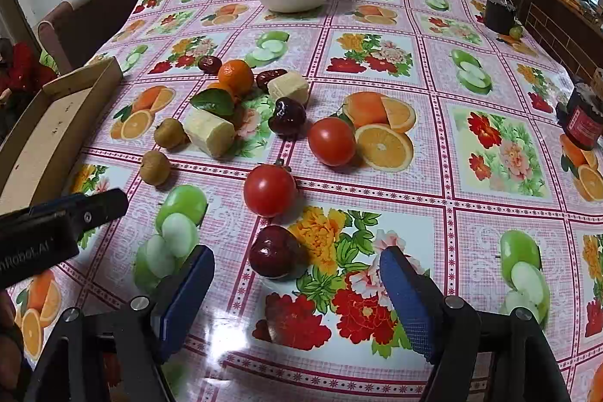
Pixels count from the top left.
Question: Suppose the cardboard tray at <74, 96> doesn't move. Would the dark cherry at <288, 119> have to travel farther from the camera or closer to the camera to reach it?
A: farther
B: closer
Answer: A

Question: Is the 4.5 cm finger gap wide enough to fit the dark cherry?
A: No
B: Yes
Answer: B

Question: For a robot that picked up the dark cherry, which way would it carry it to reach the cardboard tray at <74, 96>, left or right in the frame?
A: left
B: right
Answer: A

